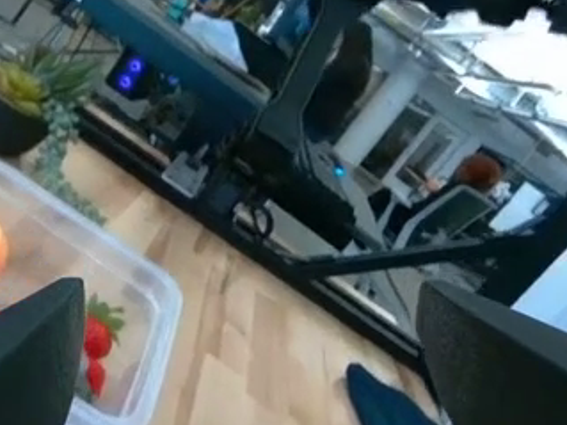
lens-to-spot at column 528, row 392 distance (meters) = 0.08
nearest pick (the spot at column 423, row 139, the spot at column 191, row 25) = spot at column 191, row 25
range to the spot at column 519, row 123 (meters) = 4.31
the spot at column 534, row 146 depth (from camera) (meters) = 4.26
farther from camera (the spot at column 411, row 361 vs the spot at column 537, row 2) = spot at column 411, row 361
